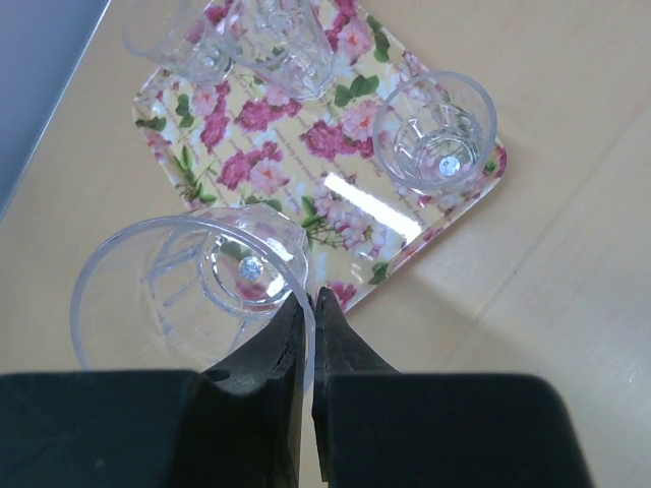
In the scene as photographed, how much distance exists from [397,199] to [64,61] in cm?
47.3

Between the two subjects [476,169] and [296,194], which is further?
[296,194]

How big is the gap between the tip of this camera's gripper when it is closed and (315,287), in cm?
15.7

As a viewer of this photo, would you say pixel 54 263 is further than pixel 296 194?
Yes

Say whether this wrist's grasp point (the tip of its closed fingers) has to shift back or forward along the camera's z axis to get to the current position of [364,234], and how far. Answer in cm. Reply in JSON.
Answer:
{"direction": "forward", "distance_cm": 14.5}

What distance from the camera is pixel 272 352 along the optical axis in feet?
0.285

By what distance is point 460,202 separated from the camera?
0.261 m

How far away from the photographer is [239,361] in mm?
83

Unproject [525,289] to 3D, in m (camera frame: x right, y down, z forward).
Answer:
(0.124, 0.026, 0.251)

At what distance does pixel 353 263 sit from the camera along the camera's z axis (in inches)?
11.65

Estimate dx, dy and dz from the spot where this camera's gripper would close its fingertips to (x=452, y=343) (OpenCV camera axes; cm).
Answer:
(8.8, 4.5, 11.7)

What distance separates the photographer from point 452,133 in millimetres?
265

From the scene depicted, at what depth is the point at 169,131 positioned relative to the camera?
0.386 meters

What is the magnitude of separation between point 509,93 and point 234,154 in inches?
8.61

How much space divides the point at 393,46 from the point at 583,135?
0.141 meters

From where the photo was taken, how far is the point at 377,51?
30.3 centimetres

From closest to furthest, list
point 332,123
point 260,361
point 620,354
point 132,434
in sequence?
point 132,434 → point 260,361 → point 620,354 → point 332,123

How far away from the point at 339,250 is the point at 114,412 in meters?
0.271

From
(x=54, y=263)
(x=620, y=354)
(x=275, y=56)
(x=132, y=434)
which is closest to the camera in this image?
(x=132, y=434)

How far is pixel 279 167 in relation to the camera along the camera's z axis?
0.328 m

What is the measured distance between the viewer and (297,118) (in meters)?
0.325

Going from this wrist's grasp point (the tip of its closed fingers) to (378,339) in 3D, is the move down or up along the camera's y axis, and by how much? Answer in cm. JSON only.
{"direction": "down", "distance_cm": 4.6}

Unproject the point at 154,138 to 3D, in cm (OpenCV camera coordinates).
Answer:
(-16.6, -10.4, 38.2)

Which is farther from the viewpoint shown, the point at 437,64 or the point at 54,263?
the point at 54,263

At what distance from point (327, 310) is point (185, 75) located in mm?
346

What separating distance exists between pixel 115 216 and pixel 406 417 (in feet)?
1.451

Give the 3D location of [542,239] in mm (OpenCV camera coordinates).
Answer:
(134, -5, 249)
